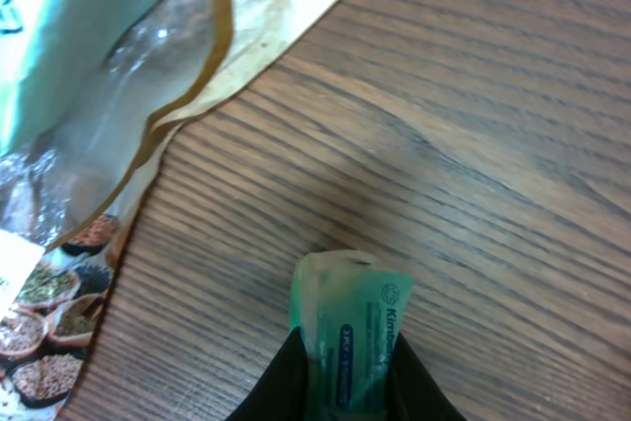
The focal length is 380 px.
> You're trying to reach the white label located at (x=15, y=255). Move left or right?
left
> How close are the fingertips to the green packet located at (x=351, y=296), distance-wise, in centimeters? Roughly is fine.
3
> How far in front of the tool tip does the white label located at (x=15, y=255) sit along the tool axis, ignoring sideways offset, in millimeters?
12
